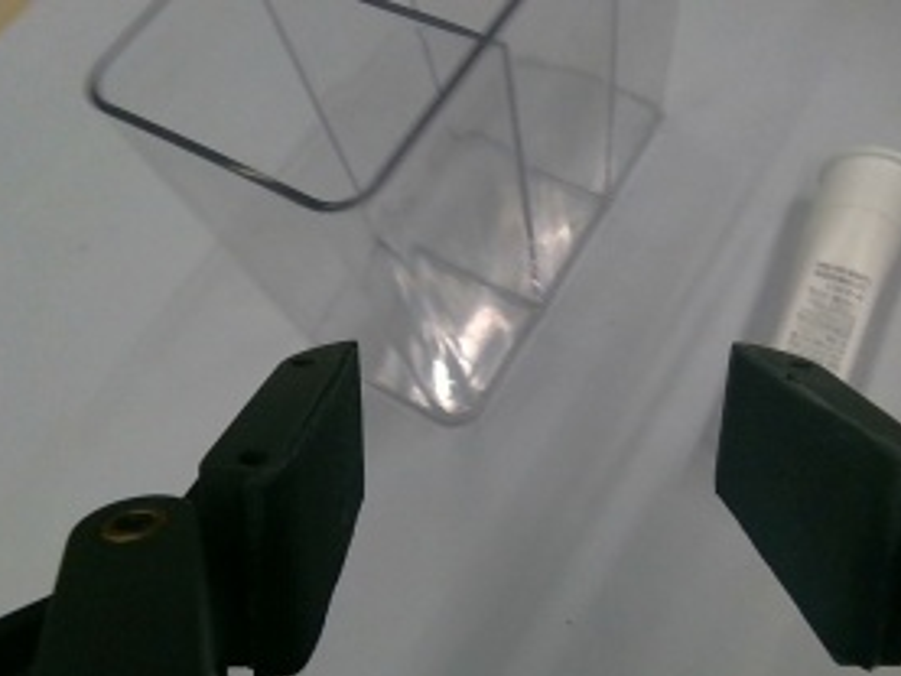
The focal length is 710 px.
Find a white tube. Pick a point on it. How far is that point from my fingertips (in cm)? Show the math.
Where the fingertips would meet: at (561, 403), depth ≈ 11.2 cm
White tube: at (870, 183), depth ≈ 18.1 cm
Ahead = object depth − fingertip depth = 18.1 − 11.2 = 6.9 cm
Right of the fingertips ≈ 8.6 cm
Down from the fingertips ≈ -5.5 cm
Total distance = √(ahead² + right² + down²) = √(6.9² + 8.6² + (-5.5)²) = 12.3 cm
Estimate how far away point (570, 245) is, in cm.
21.0
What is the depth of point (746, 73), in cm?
23.2
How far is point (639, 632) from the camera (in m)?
0.17
